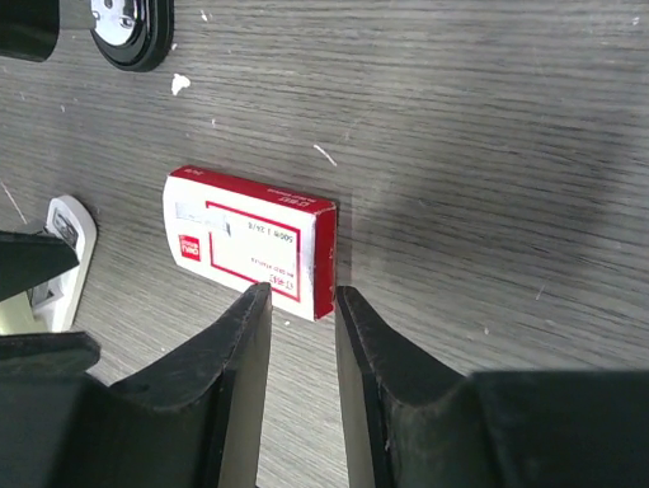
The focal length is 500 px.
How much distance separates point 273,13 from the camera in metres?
0.145

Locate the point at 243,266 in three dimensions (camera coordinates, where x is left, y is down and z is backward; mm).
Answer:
(29, 8, -176)

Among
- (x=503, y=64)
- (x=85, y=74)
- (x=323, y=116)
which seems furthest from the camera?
(x=85, y=74)

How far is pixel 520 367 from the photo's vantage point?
0.143 meters

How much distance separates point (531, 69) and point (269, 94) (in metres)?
0.078

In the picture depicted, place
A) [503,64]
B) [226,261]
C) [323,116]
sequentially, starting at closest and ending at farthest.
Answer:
[503,64], [323,116], [226,261]

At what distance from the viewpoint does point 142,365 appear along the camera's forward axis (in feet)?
0.886

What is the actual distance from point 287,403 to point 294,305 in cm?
6.2

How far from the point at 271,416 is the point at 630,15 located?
7.49 inches

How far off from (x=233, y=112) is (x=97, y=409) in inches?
5.68

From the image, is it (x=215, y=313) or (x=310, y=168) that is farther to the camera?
(x=215, y=313)

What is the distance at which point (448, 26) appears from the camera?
4.71 inches

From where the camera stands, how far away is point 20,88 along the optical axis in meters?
0.238

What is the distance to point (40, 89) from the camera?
0.229m

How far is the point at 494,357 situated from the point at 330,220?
0.063 meters

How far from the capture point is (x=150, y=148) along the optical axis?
19.9 centimetres

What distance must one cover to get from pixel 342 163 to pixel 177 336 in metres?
0.135

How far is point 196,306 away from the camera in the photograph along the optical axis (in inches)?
8.70

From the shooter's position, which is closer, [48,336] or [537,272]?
[537,272]

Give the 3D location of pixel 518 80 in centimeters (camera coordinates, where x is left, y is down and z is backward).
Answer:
(-4.5, -3.8, -11.6)

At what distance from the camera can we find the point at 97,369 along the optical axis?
30.6cm

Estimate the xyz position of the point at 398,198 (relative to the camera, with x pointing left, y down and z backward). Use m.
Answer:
(-0.021, -0.013, -0.145)

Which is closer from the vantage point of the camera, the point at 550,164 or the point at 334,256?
the point at 550,164
